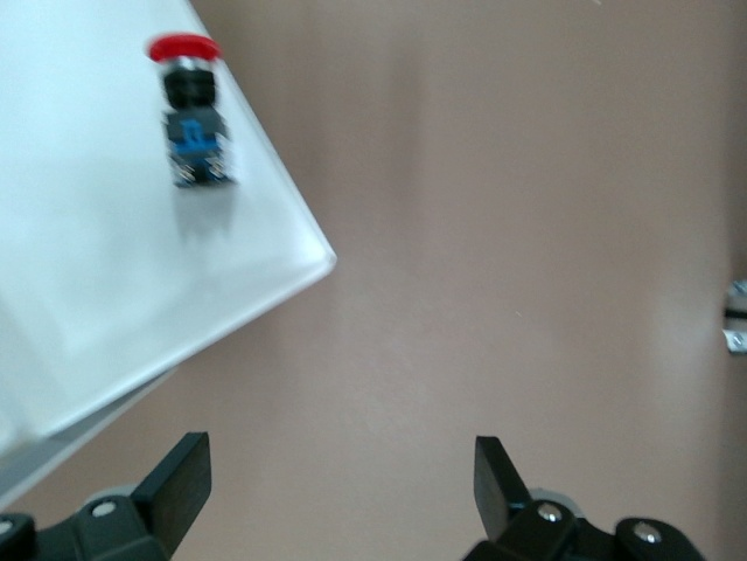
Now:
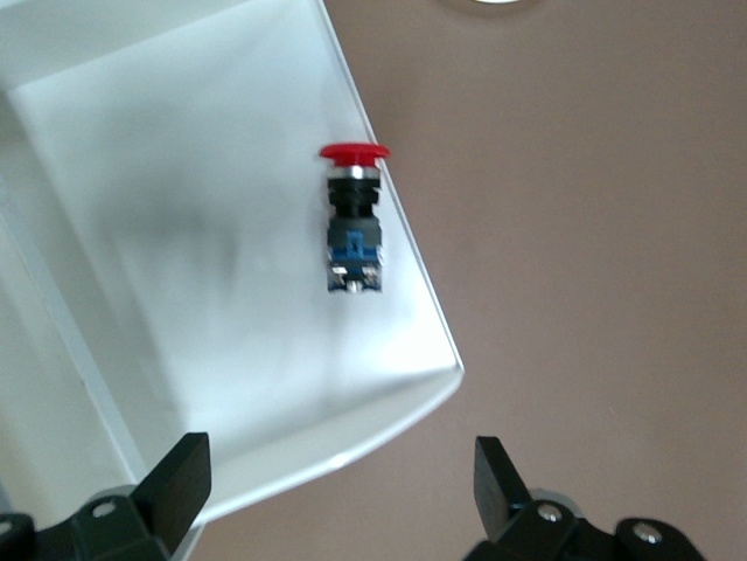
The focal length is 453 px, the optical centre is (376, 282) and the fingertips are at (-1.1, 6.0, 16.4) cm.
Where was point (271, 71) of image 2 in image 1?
out of view
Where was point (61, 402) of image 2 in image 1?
out of view
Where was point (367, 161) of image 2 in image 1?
[194, 52]
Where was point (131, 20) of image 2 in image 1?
out of view
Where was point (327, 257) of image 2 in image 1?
[170, 152]
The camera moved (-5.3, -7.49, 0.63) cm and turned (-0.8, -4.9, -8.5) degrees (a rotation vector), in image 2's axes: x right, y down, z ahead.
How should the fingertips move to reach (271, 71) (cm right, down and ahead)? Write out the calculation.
Match in image 1: out of view, so can't triangulate
Estimated depth ≈ 27.0 cm
Right of the camera = (x - centre x) · depth / focal length = (271 - 376) · 27.0 / 453 = -6.3 cm
Down from the camera = (y - centre y) · depth / focal length = (71 - 282) · 27.0 / 453 = -12.6 cm
Offset = (right, down, depth) - fingertips = (-6.3, -12.6, 27.0) - (-1.1, 6.0, 16.4) = (-5.2, -18.6, 10.6) cm
Would the fingertips close on that exact spot? no
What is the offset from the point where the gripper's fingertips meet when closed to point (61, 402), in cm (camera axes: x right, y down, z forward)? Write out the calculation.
Match in image 1: out of view, so can't triangulate
Estimated depth ≈ 29.9 cm
Right of the camera ≈ -21.1 cm
Down from the camera ≈ 8.0 cm
Offset = (right, down, depth) - fingertips = (-21.1, 8.0, 29.9) - (-1.1, 6.0, 16.4) = (-20.0, 2.0, 13.5) cm
Would the fingertips close on that exact spot? no
